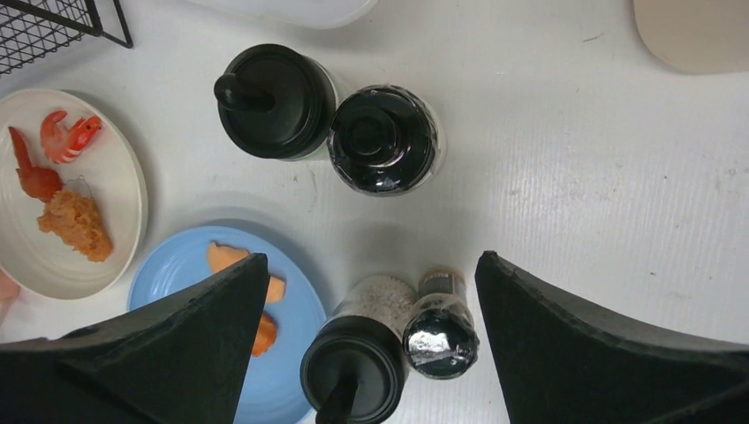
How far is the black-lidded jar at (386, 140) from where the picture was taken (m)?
0.164 m
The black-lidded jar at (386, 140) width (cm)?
5.9 cm
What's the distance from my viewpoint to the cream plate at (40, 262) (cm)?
38.4 cm
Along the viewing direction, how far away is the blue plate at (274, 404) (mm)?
350 mm
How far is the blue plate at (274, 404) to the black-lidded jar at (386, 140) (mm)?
295 mm
